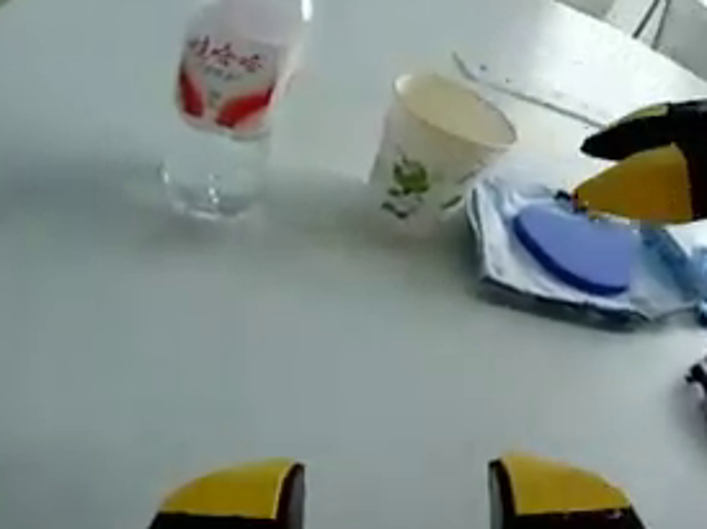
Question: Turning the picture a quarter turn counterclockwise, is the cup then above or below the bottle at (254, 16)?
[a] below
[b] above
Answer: [b] above

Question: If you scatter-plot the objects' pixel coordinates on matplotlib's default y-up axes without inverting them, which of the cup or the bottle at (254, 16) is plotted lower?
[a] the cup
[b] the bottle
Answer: [b] the bottle

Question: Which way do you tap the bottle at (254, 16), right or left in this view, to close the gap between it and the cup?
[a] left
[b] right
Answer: [b] right

